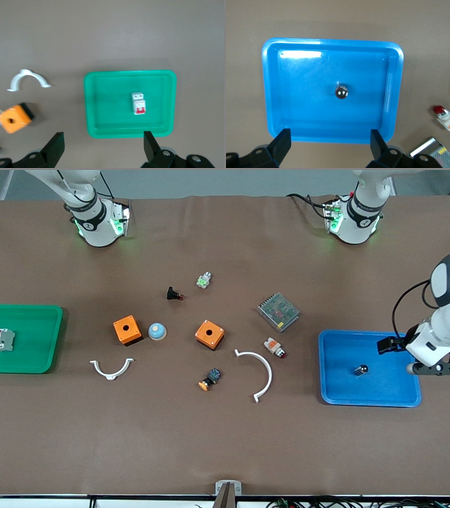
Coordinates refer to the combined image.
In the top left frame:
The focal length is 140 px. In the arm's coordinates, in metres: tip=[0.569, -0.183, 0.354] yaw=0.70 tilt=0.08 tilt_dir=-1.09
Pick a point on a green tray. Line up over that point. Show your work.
Green tray: at (105, 129)
Going straight down, the gripper lands at: (110, 82)
Offset right in the image ~ -0.023 m
Offset up in the image ~ -0.194 m
Image right, in the arm's axes = (cos(yaw), sin(yaw)) = (cos(0.70), sin(0.70)) = (0.765, 0.644)
Image up, in the arm's axes = (-sin(yaw), cos(yaw)) = (-0.644, 0.765)
Move = offset right * image right + offset up * image up = -0.023 * (0.765, 0.644) + (-0.194) * (-0.644, 0.765) = (0.107, -0.163) m
New position = tip + move = (0.569, -0.183) + (0.107, -0.163) = (0.676, -0.346) m
Length of the move = sqrt(0.107**2 + (-0.163)**2) = 0.195 m
Lined up already (within 0.02 m)? 0.195 >= 0.02, so no
